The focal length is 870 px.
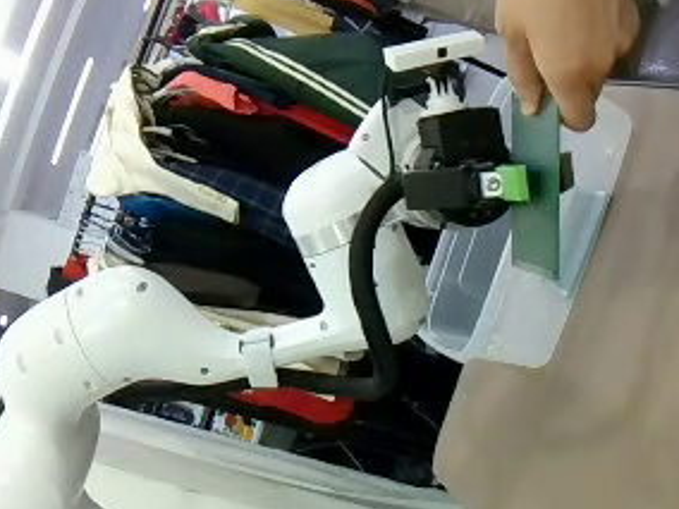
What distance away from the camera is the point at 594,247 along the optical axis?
2.905 feet

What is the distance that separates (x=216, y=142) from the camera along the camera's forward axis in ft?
6.26

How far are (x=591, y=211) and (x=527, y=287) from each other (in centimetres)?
10.8

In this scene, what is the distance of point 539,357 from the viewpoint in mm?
889

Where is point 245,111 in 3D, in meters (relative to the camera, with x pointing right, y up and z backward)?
(-0.207, 0.317, -1.881)

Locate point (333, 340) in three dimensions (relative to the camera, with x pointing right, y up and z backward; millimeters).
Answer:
(-5, -73, -739)

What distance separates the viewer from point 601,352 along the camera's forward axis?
0.80 m

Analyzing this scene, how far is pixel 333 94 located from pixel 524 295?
1126mm

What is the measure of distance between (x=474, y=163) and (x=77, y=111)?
508.2 centimetres

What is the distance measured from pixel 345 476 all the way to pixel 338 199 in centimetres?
149.9

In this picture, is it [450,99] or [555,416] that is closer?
[450,99]

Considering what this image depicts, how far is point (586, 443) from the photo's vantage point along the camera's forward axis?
770 millimetres

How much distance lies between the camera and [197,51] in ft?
6.41

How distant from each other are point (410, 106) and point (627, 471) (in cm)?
35.8

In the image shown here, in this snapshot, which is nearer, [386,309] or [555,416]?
[386,309]

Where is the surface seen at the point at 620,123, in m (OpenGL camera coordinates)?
(0.290, 0.143, -0.869)

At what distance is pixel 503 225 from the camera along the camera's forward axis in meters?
1.01

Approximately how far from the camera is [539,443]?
859mm

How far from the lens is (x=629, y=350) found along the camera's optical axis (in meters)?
0.76

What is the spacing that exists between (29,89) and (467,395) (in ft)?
13.52
